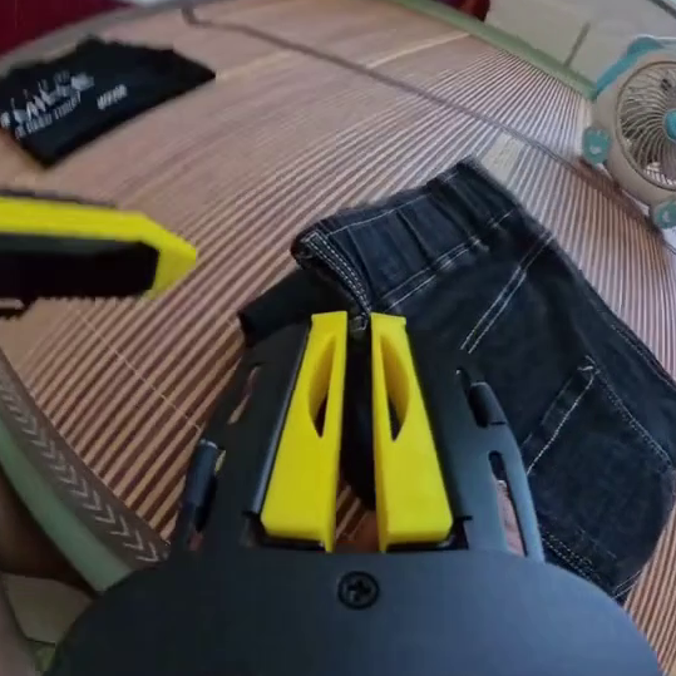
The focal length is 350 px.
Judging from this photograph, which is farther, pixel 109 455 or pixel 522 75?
pixel 522 75

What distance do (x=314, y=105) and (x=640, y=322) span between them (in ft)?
1.80

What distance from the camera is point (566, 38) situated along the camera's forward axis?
92.6 centimetres

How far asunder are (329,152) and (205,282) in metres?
0.23

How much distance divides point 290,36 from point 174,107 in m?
0.40

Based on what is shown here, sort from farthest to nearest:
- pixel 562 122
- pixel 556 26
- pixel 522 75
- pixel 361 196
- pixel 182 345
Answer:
pixel 556 26, pixel 522 75, pixel 562 122, pixel 361 196, pixel 182 345

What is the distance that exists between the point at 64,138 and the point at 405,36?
0.86 m

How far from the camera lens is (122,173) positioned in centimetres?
34.7

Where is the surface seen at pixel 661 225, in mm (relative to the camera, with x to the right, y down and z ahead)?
(605, -203, 462)

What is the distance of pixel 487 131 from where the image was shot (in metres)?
0.50

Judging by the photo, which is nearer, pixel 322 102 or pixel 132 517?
pixel 132 517

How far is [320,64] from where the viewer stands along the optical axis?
545 millimetres

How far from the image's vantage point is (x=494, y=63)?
752mm

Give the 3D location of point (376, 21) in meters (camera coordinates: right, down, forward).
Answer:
(0.100, -0.913, 0.762)

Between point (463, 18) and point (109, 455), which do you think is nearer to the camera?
point (109, 455)

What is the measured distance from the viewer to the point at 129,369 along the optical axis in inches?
9.97

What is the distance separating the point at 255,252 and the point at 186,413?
0.509ft

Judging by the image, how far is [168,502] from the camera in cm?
21.9

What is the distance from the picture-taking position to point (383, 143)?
1.396ft

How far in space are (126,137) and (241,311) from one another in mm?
359

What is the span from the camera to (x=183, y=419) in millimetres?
244

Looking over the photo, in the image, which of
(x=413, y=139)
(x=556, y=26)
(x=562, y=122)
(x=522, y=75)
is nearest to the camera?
(x=413, y=139)

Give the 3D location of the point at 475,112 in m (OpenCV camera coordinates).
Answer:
(0.251, -0.413, 0.531)
